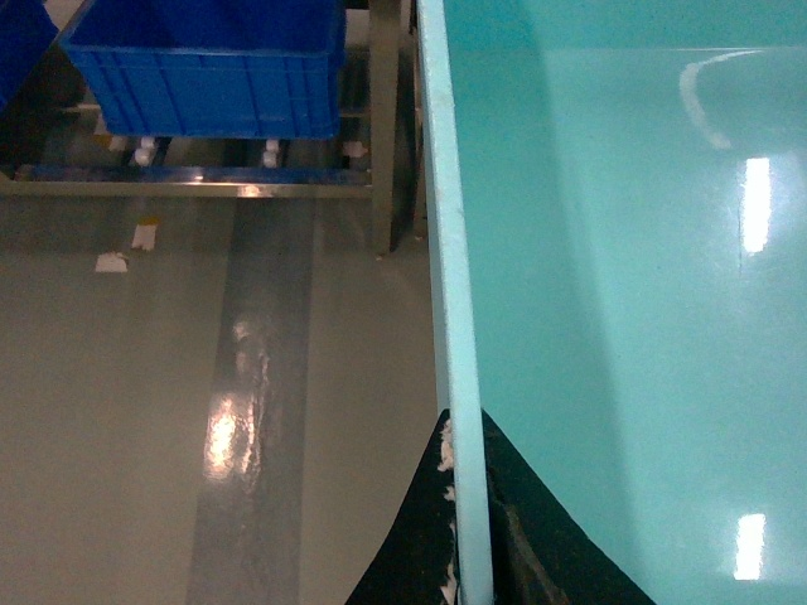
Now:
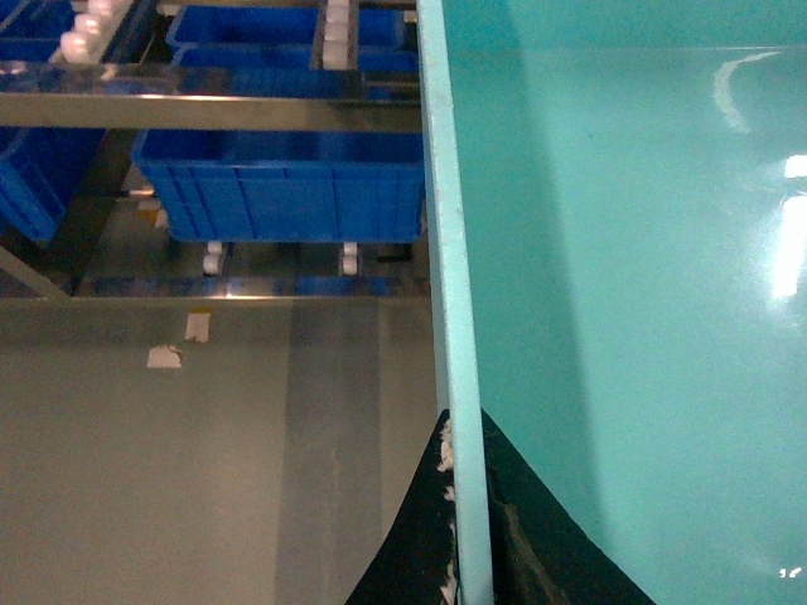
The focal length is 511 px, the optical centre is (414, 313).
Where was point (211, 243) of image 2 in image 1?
[144, 138]
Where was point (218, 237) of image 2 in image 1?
[149, 131]
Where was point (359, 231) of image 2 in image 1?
[278, 126]
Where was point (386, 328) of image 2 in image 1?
[321, 240]
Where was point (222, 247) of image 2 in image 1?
[155, 142]
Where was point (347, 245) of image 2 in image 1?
[269, 141]
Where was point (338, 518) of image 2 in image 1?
[262, 403]
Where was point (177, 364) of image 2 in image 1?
[123, 269]
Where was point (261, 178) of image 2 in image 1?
[180, 64]
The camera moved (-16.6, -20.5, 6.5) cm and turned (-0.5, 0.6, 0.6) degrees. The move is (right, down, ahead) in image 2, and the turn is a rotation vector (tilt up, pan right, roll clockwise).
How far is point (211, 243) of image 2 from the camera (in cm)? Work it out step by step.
Same point in image 1: (144, 138)
Lens distortion: small
With the camera's turn undone = (144, 138) rotated by (0.5, -0.6, -0.6) degrees = (134, 135)
Disparity in y = 135 - 243 = -108 px
Pixels from centre = 135 - 313 = -178 px
Depth = (focal length × move down - pixels from centre × move ahead) / disparity = (511 × (-20.5) - (-178) × 6.5) / (-108) = (-10475.5 - (-1157)) / (-108) = -9318.5 / (-108) = 86.3 cm
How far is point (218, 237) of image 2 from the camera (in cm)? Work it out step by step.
Same point in image 1: (149, 131)
Lens distortion: small
With the camera's turn undone = (149, 131) rotated by (0.5, -0.6, -0.6) degrees = (139, 128)
Disparity in y = 128 - 237 = -109 px
Pixels from centre = 128 - 313 = -185 px
Depth = (focal length × move down - pixels from centre × move ahead) / disparity = (511 × (-20.5) - (-185) × 6.5) / (-109) = (-10475.5 - (-1202.5)) / (-109) = -9273 / (-109) = 85.1 cm
